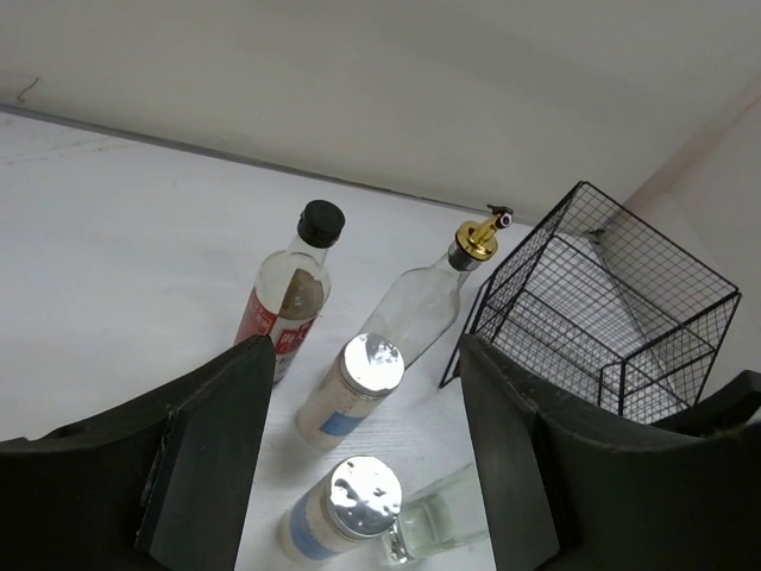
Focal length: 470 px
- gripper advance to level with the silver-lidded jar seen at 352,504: 0.3 inches
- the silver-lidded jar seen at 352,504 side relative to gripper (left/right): left
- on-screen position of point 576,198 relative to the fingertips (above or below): above
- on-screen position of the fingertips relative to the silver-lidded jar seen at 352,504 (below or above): above
